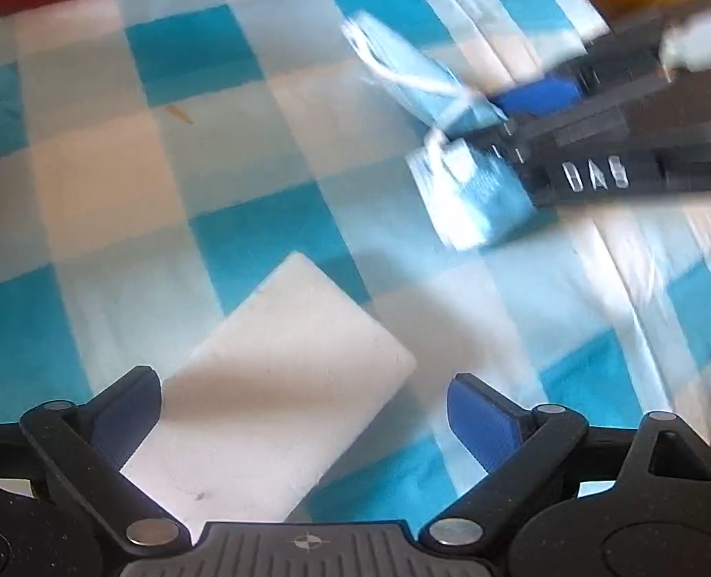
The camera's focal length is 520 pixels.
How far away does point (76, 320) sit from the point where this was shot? 16.8 cm
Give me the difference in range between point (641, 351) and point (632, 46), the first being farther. 6.7 cm
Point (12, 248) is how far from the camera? 16.7 cm
